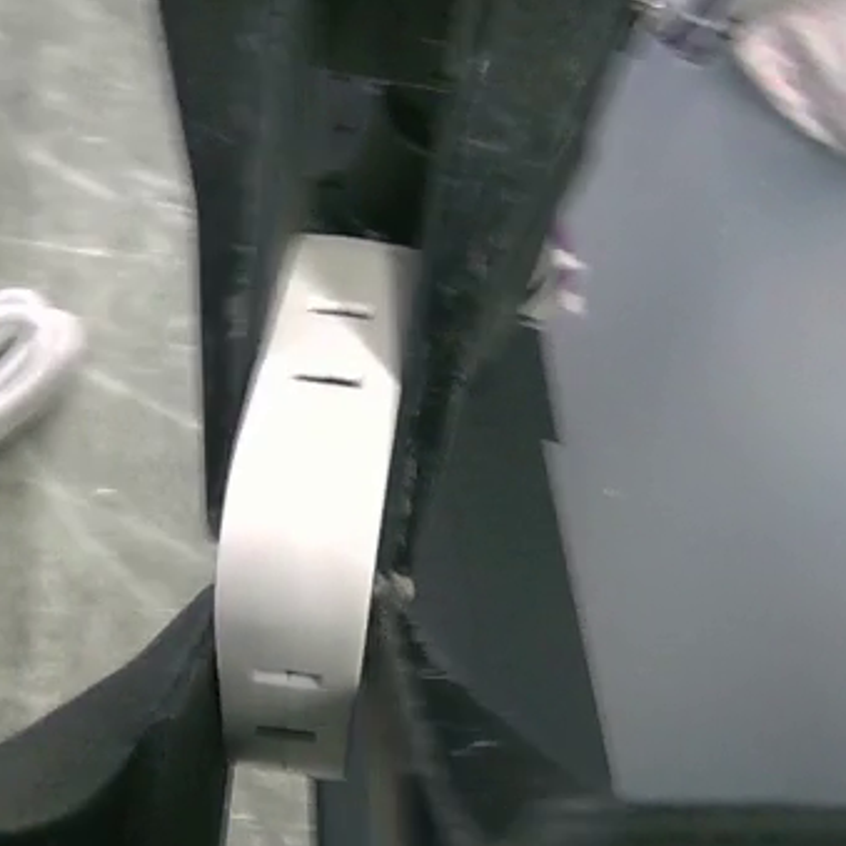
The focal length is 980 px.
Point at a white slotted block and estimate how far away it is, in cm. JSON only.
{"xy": [310, 540], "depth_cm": 9.9}
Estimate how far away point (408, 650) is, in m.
0.116
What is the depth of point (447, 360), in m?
0.112
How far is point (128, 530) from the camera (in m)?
0.348
